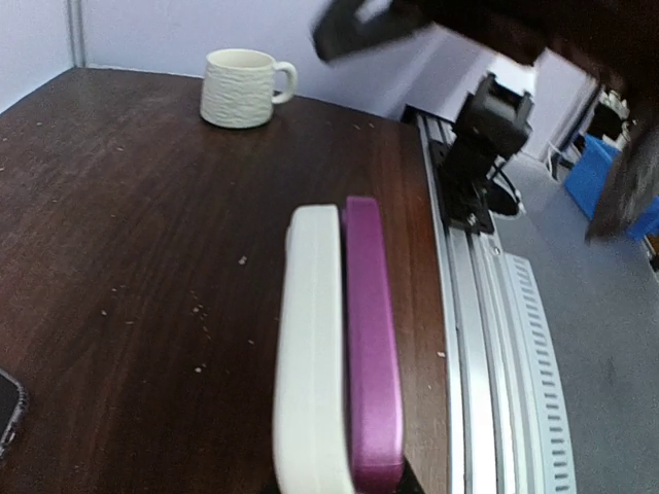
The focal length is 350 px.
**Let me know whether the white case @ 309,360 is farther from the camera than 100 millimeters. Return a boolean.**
false

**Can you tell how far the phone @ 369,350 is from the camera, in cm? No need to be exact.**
6 centimeters

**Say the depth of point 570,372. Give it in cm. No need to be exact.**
28 centimeters

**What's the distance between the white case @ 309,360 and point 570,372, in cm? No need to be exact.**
35 centimeters

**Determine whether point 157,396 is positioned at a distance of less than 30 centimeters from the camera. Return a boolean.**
true

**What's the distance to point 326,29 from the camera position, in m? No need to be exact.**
0.09 meters

